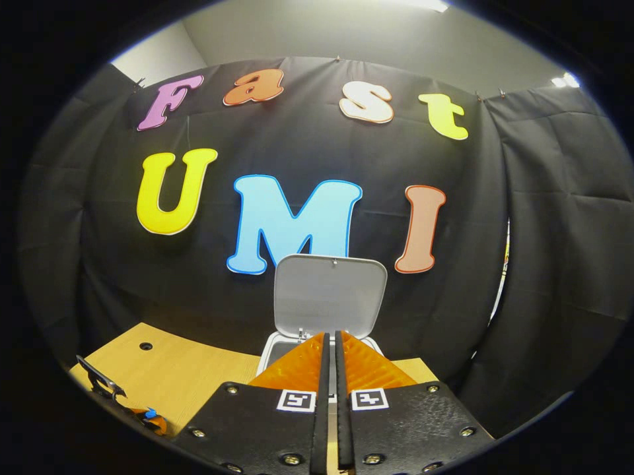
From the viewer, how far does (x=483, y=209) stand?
556mm

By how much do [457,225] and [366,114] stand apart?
0.51 meters

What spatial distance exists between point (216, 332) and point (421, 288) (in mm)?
685

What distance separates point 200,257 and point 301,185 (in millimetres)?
368

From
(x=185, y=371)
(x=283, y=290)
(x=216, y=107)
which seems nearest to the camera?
(x=283, y=290)

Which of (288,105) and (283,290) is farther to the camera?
(288,105)

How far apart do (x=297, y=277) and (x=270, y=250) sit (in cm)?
21.6

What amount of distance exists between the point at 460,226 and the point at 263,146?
66.8 cm

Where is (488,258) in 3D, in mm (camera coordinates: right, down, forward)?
(595, 80, 554)

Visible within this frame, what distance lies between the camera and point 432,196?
1.808 ft

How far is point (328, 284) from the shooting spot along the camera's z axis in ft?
1.13

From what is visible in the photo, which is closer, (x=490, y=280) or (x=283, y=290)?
(x=283, y=290)

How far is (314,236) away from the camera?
0.53 meters

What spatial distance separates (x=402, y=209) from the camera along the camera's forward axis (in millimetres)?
553

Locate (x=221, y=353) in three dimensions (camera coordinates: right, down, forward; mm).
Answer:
(-339, 447, 570)

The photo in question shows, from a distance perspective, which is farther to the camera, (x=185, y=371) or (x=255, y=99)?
(x=255, y=99)

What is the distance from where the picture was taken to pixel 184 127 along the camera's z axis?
0.52 m

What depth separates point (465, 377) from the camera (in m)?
0.52

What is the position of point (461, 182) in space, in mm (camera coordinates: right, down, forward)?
(483, -217, 566)

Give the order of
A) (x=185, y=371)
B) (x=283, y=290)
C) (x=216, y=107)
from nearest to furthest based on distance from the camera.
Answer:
1. (x=283, y=290)
2. (x=185, y=371)
3. (x=216, y=107)

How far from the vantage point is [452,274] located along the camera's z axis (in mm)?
577

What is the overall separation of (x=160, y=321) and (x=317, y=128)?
3.046 ft

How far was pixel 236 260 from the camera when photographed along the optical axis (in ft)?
1.76
